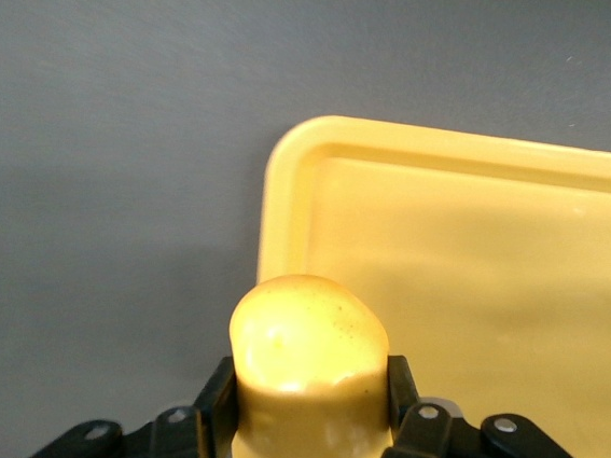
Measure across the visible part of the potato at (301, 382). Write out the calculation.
Actual size ~ 5.0 cm
Opposite edges: (237, 384), (387, 381)
Size in the image = sqrt((387 - 237)**2 + (384 - 381)**2) = 150 px
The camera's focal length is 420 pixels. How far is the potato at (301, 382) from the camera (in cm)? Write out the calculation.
Distance = focal length * actual size / size in the image = 420 * 5.0 / 150 = 14.0 cm
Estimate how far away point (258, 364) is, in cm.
13.4
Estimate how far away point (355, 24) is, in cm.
23.8
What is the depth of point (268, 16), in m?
0.237
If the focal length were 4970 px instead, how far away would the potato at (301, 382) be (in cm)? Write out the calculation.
Distance = focal length * actual size / size in the image = 4970 * 5.0 / 150 = 165.7 cm
